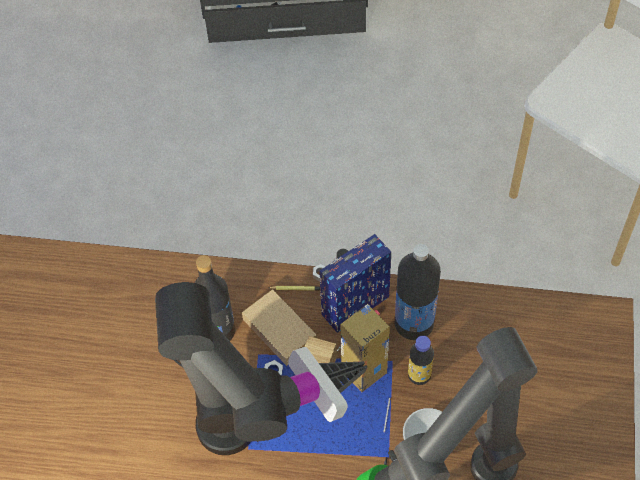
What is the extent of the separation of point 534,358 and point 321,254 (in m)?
1.148

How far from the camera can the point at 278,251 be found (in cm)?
356.8

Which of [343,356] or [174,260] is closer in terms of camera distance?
[343,356]

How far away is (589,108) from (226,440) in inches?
58.59

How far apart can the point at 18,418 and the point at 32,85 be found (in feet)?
5.706

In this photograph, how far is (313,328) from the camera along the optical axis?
258.1 cm

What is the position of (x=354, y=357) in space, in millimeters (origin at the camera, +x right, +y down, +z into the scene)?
(71, 242, 2392)

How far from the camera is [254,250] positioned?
3.572 meters

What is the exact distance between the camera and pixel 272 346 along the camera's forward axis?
2.530 meters

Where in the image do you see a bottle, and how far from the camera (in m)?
(420, 361), 2.408 m

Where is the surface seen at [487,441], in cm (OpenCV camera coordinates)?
(32.4, 39.0, 225.2)

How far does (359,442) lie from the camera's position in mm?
2438

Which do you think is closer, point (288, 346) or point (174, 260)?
point (288, 346)

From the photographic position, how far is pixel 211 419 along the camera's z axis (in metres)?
2.285

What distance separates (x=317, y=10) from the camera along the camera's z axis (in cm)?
389.4

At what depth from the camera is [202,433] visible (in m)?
2.419

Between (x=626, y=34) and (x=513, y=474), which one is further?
(x=626, y=34)

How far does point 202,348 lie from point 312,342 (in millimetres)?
499
